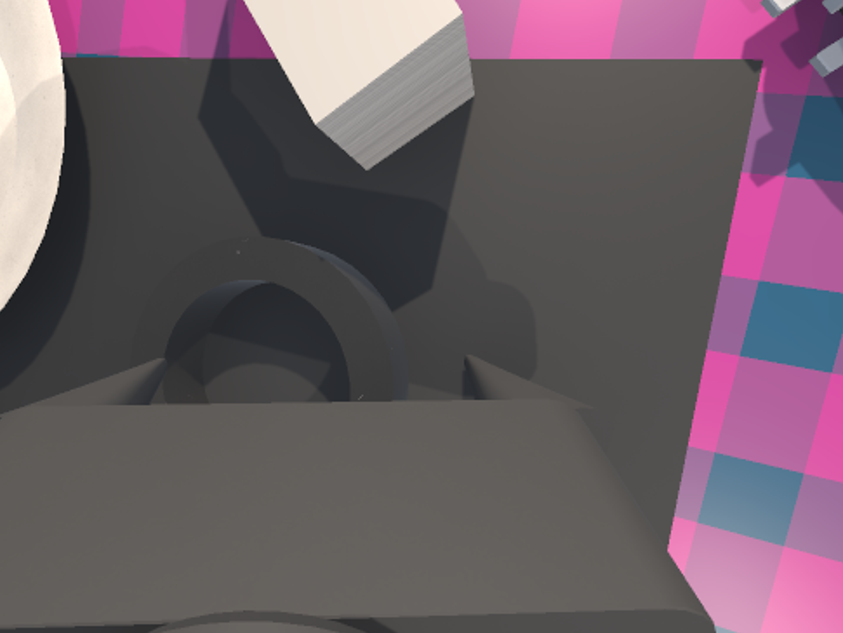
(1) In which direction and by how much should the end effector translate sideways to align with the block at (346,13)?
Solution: 1.3 cm to the right.
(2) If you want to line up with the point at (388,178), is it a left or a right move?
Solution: Right.
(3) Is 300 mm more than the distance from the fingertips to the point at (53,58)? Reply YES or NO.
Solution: YES.
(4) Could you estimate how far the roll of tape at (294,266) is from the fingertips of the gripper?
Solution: About 3.4 cm.
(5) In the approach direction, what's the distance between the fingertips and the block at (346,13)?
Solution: About 1.0 cm.
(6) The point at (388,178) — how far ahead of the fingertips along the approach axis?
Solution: About 3.9 cm.
